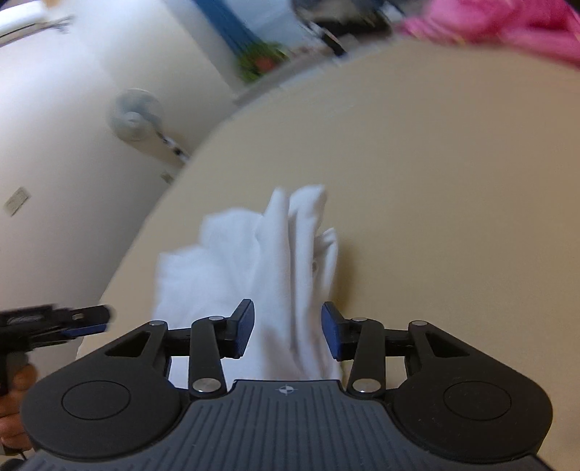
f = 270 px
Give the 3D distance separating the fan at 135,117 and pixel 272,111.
1.26 meters

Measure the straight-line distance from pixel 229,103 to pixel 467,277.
2.13 meters

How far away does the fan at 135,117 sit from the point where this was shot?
1.61 meters

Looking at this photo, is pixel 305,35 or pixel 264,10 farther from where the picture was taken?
pixel 264,10

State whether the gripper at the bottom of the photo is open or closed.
The gripper is open.

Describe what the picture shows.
A black two-fingered gripper is in front of a crumpled white cloth on a wide tan surface, with another dark gripper at the left edge and a blurry room behind.

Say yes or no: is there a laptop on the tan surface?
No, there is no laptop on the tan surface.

